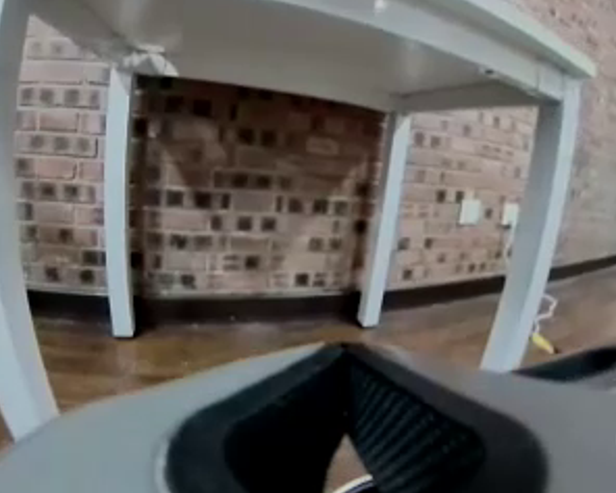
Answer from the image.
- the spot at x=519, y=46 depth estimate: 28.1 centimetres
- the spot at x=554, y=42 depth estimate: 26.7 centimetres
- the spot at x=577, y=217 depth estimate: 129.3 centimetres
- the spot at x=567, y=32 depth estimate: 92.6 centimetres
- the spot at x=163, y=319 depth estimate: 83.4 centimetres
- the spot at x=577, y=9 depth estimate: 90.3 centimetres
